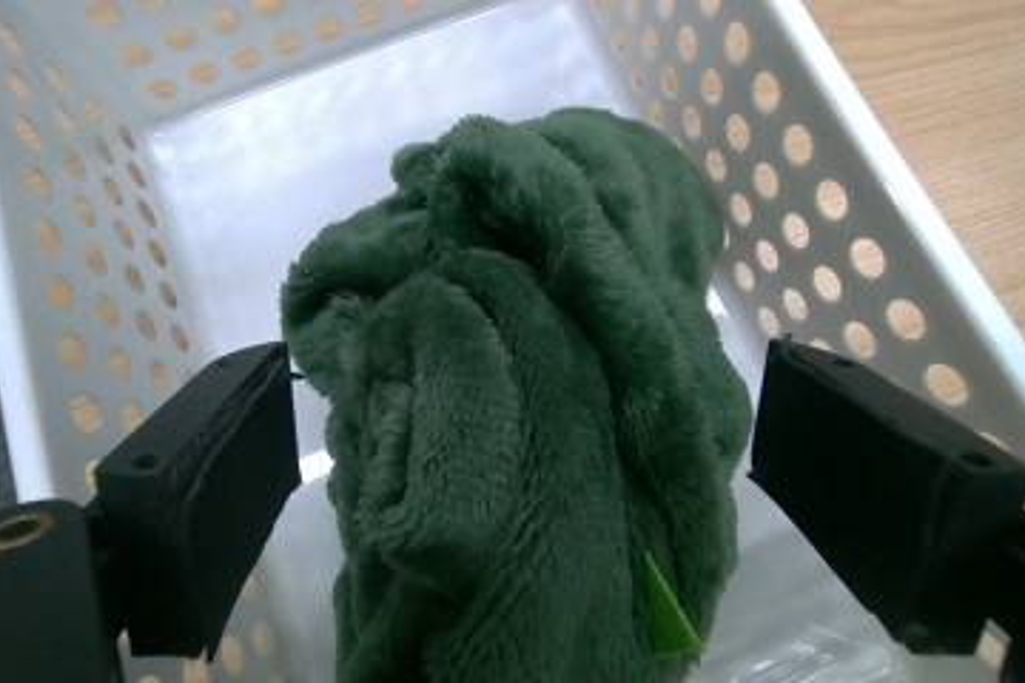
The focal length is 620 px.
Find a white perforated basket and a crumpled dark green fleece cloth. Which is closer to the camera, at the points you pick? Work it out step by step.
White perforated basket: at (72, 257), depth: about 14.2 cm
Crumpled dark green fleece cloth: at (528, 396), depth: about 9.0 cm
Comparison: 9.0 < 14.2
Closer to the camera: crumpled dark green fleece cloth
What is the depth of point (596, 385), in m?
0.099
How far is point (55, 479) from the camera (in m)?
0.110
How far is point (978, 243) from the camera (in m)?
0.186
